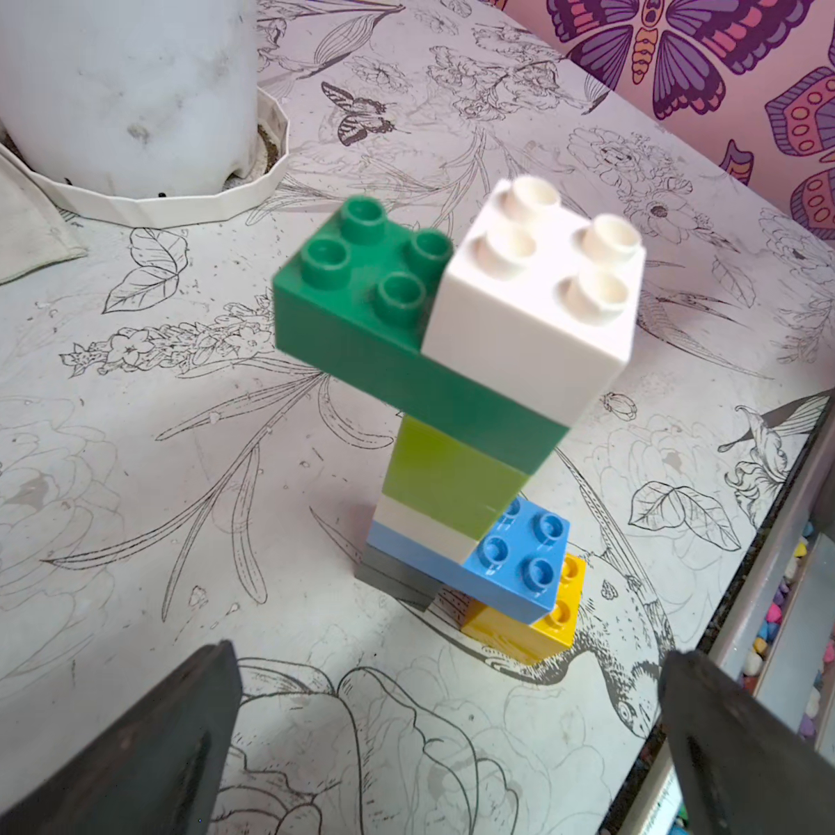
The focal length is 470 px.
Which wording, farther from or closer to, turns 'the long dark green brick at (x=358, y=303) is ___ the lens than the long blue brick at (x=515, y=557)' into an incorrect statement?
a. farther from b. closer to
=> a
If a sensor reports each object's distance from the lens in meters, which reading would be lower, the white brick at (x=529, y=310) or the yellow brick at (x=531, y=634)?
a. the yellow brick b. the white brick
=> b
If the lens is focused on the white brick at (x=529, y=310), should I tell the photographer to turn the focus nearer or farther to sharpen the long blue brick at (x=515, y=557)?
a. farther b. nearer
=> a
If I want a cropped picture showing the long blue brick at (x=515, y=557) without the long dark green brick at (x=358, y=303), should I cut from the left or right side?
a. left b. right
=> a
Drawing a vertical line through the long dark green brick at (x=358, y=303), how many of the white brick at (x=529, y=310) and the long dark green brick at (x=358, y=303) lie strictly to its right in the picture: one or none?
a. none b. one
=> b
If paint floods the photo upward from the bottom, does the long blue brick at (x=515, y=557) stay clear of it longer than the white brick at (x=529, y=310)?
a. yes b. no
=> b
